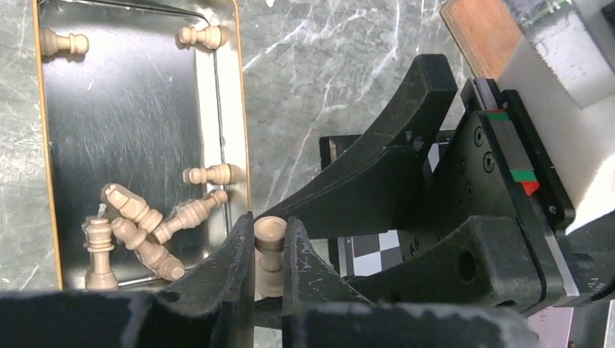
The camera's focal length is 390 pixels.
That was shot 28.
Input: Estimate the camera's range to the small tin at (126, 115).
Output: 26.0cm.
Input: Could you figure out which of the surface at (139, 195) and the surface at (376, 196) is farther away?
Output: The surface at (139, 195).
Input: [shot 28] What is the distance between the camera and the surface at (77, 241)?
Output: 24.1cm.
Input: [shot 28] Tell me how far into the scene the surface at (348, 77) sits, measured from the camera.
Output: 37.2cm.
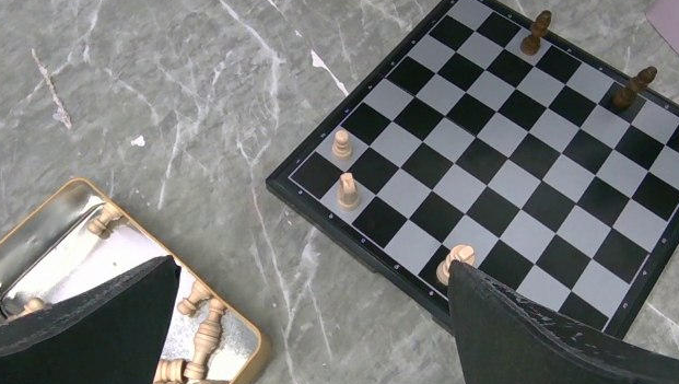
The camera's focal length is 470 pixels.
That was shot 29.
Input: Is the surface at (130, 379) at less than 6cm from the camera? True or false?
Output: False.
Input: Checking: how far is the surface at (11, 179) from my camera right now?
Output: 39.5cm.
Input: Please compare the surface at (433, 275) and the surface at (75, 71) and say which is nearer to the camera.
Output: The surface at (433, 275).
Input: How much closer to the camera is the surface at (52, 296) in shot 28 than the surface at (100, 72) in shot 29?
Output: 40.8cm.
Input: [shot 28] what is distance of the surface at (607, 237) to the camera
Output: 13.4cm.
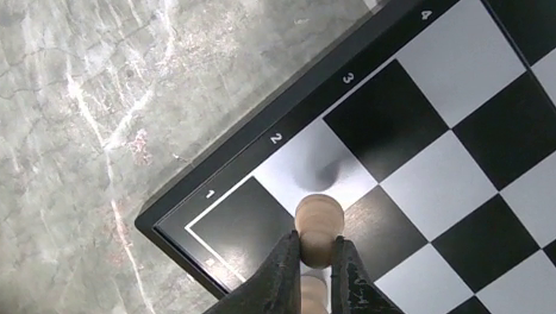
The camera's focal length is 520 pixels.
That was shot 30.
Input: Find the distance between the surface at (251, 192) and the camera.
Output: 18.5cm.
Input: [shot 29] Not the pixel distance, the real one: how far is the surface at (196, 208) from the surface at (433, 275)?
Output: 19.8cm.
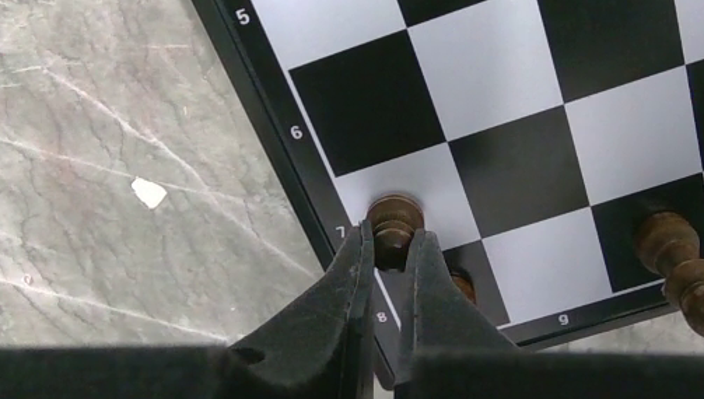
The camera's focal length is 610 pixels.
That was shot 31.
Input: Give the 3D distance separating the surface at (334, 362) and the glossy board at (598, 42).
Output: 11.1cm.
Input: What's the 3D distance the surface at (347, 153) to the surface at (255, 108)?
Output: 2.6cm.
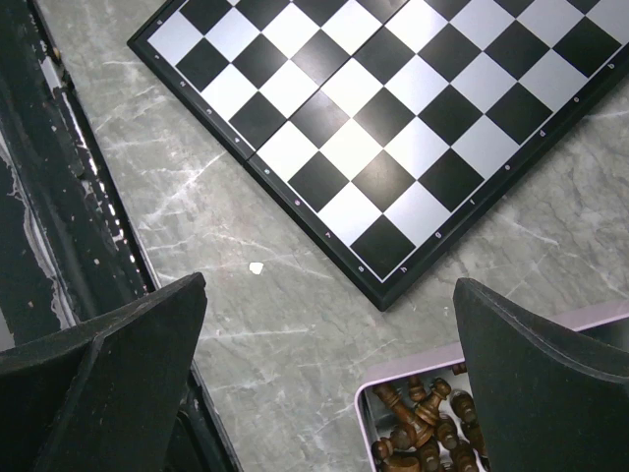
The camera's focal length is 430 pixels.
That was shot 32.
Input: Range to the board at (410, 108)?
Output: 28.7cm.
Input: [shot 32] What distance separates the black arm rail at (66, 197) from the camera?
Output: 35.1cm.
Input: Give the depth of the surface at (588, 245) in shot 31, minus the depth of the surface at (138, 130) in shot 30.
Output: -2.8cm.
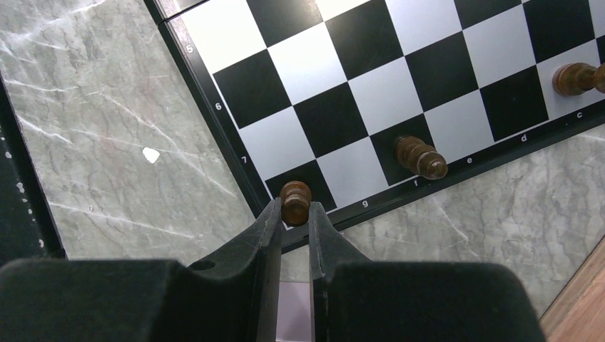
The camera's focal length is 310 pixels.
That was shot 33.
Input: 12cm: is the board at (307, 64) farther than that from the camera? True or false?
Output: True.
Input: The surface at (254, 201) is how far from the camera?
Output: 17.8cm.
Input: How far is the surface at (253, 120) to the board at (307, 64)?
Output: 4.0cm.
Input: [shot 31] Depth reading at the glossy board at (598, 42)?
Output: 14.2cm.
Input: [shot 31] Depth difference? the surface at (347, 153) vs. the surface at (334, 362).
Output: 9.2cm.
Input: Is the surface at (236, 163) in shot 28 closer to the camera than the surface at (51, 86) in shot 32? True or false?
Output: True.
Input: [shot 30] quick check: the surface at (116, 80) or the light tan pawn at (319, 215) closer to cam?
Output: The light tan pawn at (319, 215).
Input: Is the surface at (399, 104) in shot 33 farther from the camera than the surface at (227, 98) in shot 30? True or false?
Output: False.
